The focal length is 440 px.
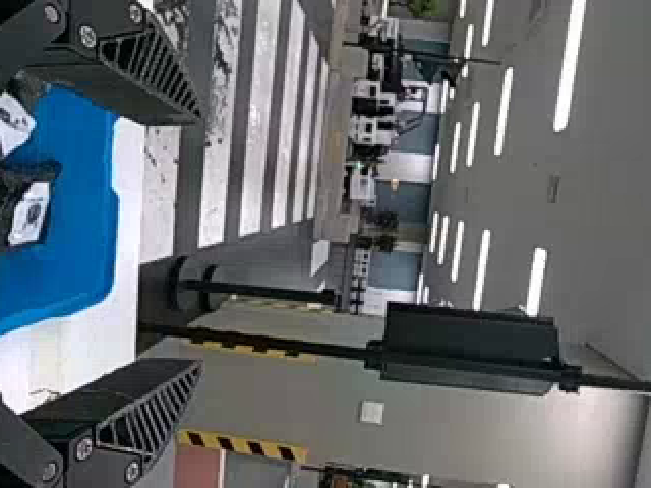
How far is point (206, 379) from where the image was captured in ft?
8.814

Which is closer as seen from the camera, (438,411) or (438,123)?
(438,411)

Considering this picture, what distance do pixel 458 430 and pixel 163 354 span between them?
1723 millimetres

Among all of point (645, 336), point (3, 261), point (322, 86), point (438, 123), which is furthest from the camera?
point (438, 123)

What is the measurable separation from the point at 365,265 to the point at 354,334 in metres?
9.476

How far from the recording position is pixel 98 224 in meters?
0.497

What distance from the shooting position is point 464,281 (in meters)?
7.375

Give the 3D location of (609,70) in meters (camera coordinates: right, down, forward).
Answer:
(2.321, -1.427, 3.393)

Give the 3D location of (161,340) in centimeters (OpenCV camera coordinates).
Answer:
(-88.0, 52.5, 245.8)

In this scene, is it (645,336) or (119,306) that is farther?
(645,336)

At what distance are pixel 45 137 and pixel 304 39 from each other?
4785 millimetres

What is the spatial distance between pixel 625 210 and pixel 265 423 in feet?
9.080

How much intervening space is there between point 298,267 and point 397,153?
7.167m

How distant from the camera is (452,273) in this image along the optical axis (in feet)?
27.839

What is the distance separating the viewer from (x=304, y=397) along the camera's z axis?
261.5 cm

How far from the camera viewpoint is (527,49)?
5.847 metres

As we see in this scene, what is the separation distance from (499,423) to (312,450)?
1.114 meters

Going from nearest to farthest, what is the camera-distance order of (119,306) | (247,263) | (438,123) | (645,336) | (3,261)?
(3,261) → (119,306) → (645,336) → (247,263) → (438,123)

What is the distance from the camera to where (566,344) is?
3091 mm

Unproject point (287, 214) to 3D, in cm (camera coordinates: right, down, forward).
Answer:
(-42.0, -34.0, 513.4)

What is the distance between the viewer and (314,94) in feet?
18.946

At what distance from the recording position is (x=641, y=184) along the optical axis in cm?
270.9

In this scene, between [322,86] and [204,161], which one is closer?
[204,161]
